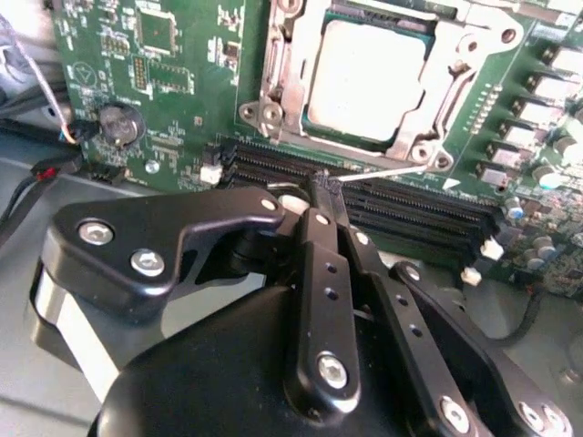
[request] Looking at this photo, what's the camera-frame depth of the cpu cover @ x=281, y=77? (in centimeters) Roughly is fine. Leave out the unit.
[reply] 15
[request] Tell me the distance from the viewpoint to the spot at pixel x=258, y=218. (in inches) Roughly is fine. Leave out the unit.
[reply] 4
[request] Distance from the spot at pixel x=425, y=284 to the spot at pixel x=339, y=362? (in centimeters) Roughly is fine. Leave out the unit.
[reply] 6
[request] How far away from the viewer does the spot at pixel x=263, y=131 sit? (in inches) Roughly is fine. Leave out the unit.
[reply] 7
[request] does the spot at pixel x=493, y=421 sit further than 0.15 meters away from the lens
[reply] No
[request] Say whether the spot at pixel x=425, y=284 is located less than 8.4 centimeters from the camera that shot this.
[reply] No
